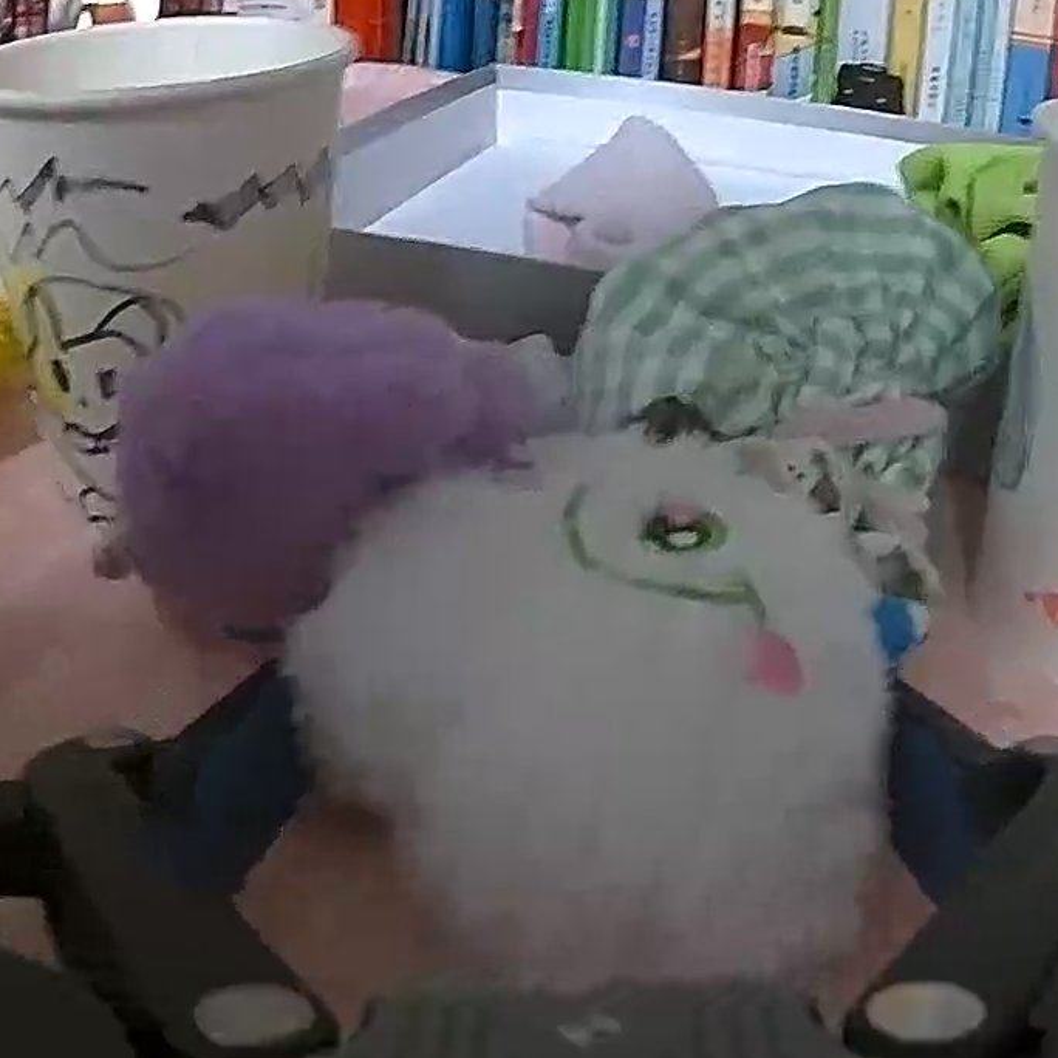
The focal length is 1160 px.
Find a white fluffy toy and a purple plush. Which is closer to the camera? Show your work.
White fluffy toy: at (608, 659), depth ≈ 11.6 cm
Purple plush: at (299, 427), depth ≈ 15.1 cm
Comparison: 11.6 < 15.1
Closer to the camera: white fluffy toy
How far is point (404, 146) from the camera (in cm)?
38.3
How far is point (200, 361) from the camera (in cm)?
15.1
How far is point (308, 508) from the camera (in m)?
0.15
